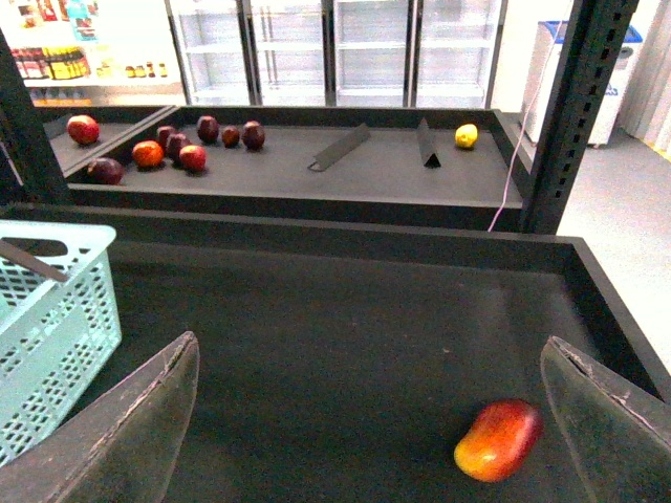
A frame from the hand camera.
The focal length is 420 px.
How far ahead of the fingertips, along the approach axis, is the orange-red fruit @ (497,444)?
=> 8.1 in
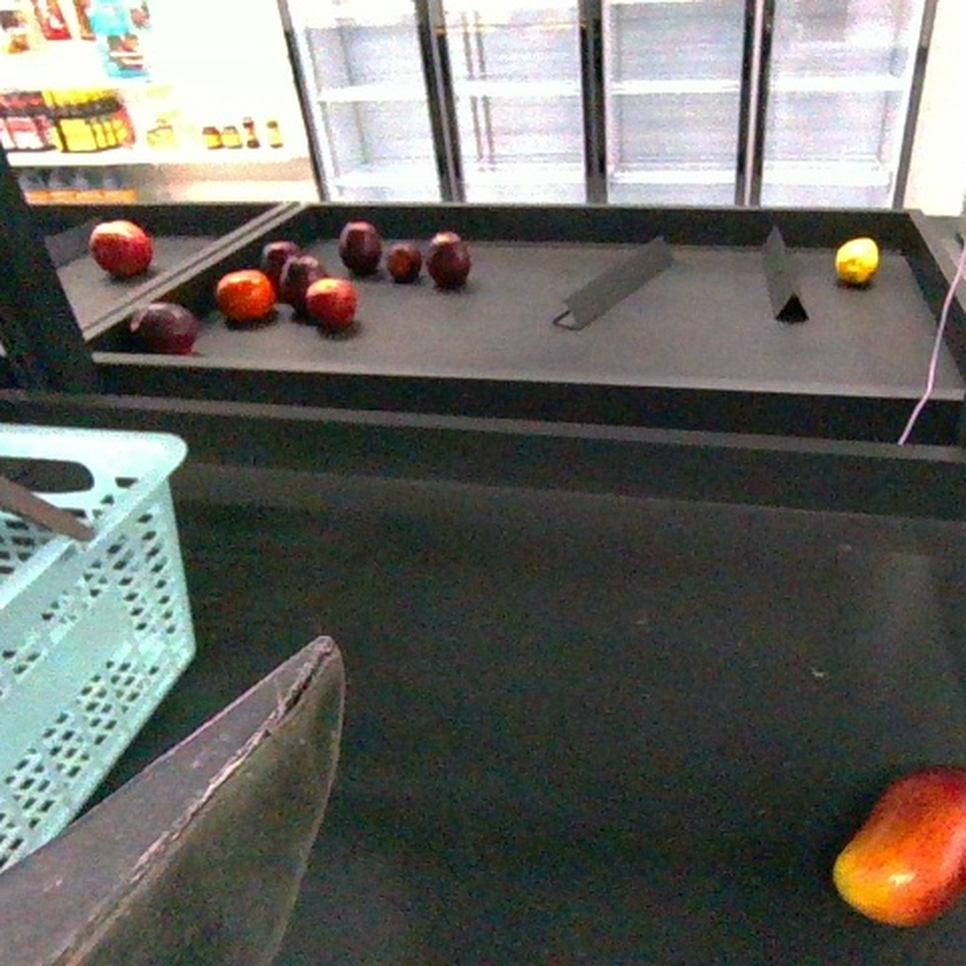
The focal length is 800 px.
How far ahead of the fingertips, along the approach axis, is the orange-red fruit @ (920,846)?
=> 8.3 in
